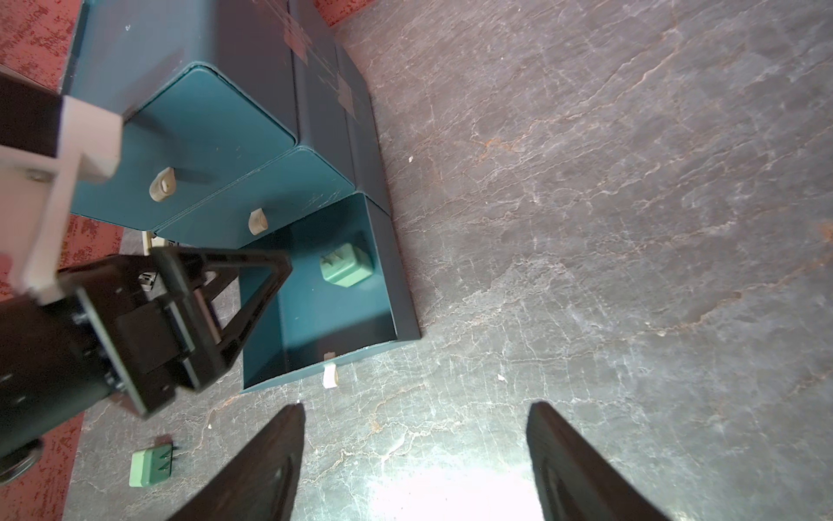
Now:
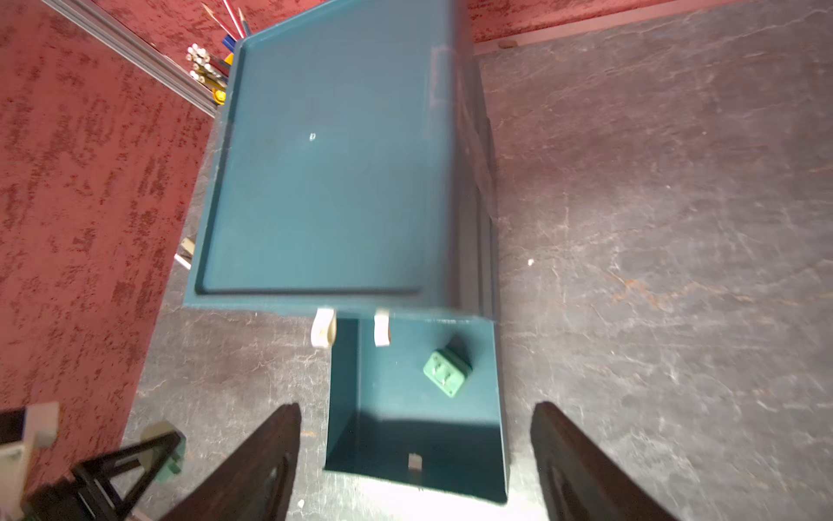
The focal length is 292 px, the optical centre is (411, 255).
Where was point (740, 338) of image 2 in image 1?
[578, 148]
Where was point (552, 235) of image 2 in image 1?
[423, 130]
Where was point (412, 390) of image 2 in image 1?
[331, 309]
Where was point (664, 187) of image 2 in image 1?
[499, 60]
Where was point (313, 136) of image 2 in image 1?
[129, 28]
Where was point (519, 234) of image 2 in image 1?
[398, 141]
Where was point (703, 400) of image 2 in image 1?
[562, 209]
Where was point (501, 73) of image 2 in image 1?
[365, 26]
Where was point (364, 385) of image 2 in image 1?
[288, 323]
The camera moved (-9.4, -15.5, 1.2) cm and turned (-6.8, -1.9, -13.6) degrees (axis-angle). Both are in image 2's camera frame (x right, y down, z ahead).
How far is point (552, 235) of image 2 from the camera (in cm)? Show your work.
Match in image 1: (423, 130)
Lens distortion: small, but non-square pixels can throw off triangulation
Depth by eye: about 33.0 cm
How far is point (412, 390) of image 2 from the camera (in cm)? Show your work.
Match in image 1: (331, 309)
Lens distortion: small, but non-square pixels can throw off triangulation
Depth by eye: about 35.0 cm
